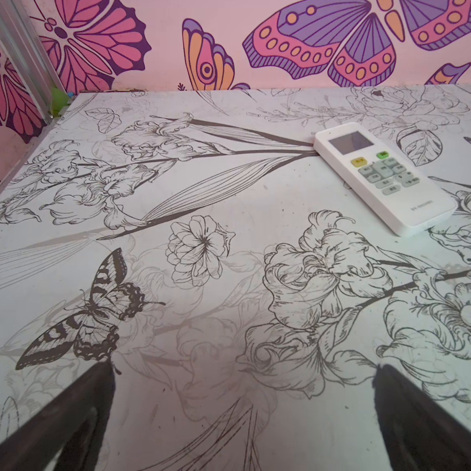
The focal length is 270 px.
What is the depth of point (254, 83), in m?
0.41
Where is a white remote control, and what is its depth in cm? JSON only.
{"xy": [403, 196], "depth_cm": 22.0}
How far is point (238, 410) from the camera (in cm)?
14.7
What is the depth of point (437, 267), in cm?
19.7
